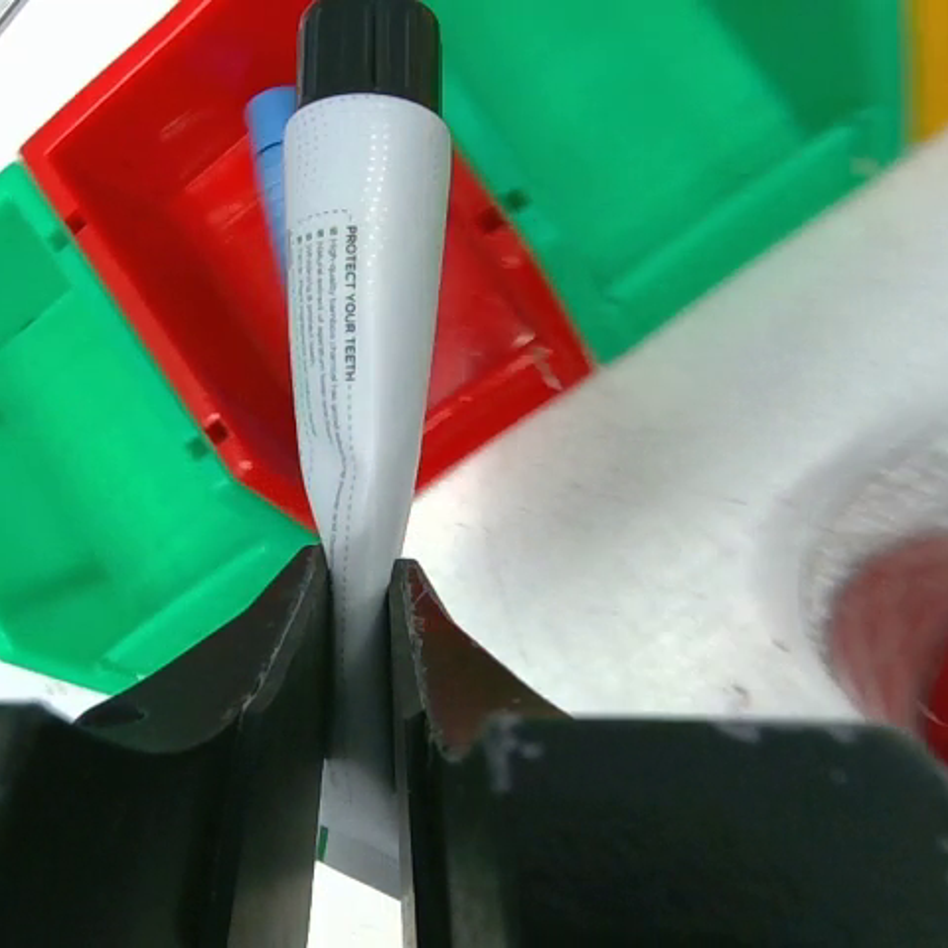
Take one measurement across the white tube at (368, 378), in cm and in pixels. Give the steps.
Physical size ≈ 12.4 cm
Opposite edges: (368, 95), (368, 846)
Size in pixels = 846 - 95 = 751 px
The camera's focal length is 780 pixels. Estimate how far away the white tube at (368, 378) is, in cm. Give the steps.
Distance from the camera = focal length × physical size / size in pixels = 780 × 12.4 / 751 = 12.9 cm
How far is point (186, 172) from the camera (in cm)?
32.1
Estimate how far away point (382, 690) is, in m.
0.128
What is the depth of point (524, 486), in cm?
31.8
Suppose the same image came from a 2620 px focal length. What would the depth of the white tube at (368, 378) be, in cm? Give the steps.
Distance from the camera = focal length × physical size / size in pixels = 2620 × 12.4 / 751 = 43.3 cm
